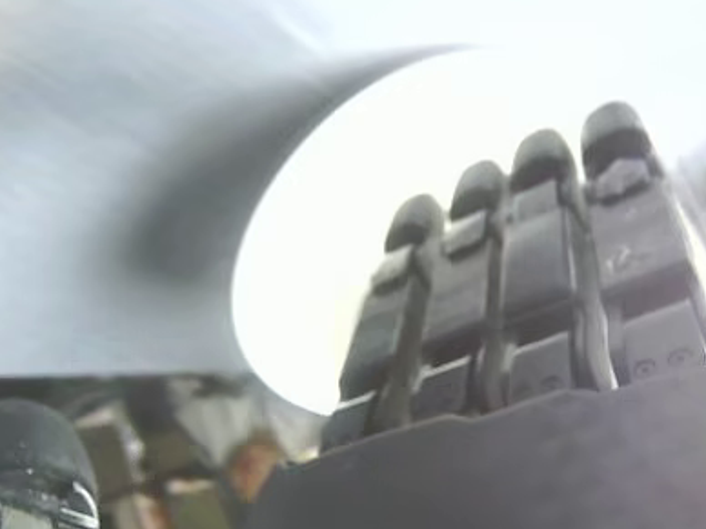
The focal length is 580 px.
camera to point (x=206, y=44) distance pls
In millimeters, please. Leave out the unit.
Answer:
155
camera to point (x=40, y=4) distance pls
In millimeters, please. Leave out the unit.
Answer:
127
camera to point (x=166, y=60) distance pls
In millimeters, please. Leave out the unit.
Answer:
155
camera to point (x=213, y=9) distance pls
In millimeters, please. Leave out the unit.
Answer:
144
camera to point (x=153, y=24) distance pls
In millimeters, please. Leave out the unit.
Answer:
142
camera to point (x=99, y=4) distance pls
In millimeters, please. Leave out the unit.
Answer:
132
